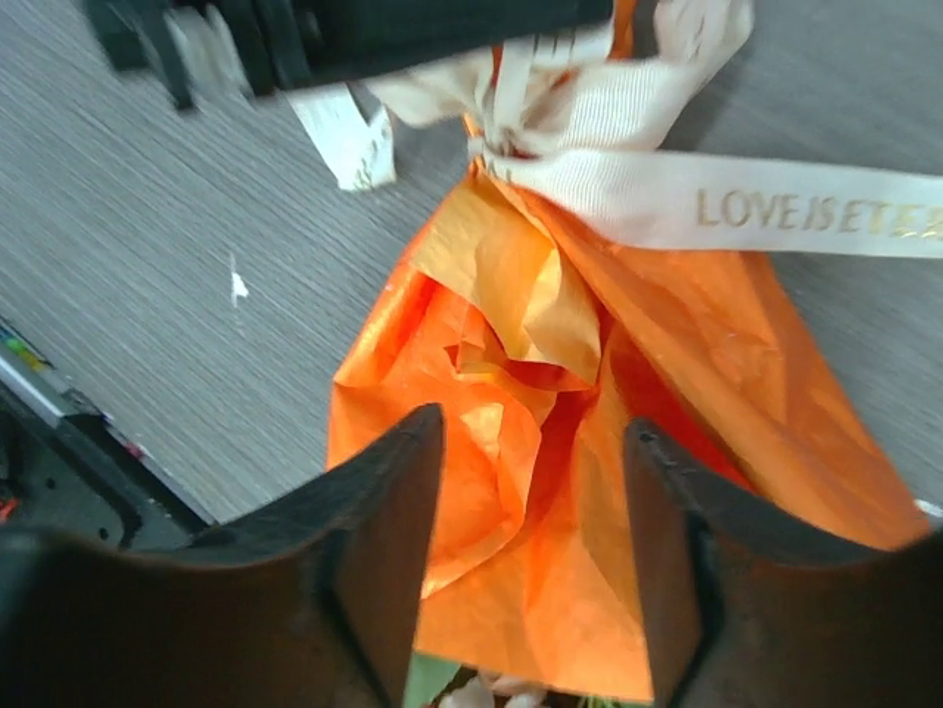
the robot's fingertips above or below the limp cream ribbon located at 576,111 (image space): below
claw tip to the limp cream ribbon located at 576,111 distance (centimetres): 8.4
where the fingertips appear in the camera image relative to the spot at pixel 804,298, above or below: below
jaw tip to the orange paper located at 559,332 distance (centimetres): 3.0
